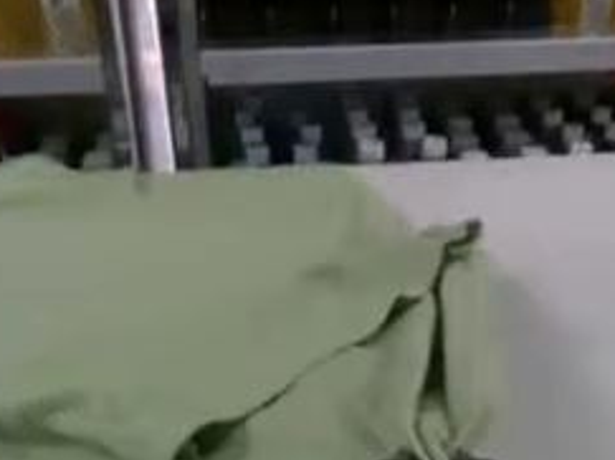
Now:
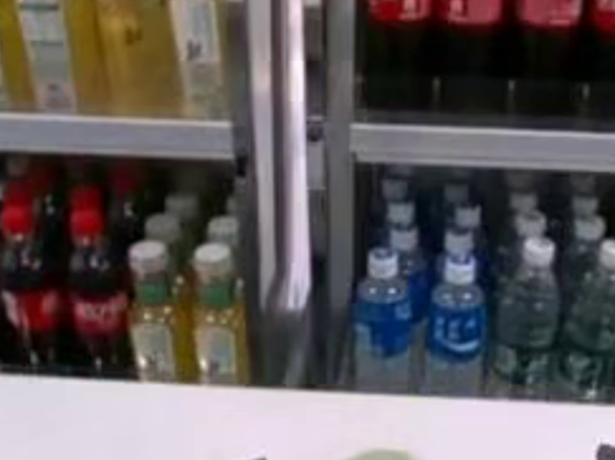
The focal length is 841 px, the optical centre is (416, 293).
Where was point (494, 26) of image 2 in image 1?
out of view
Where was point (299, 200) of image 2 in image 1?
[161, 124]
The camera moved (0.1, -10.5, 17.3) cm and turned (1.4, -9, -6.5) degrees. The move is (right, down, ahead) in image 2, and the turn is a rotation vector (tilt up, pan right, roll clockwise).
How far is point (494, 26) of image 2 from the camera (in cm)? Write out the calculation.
Same point in image 1: out of view, so can't triangulate
Depth ≈ 78.6 cm
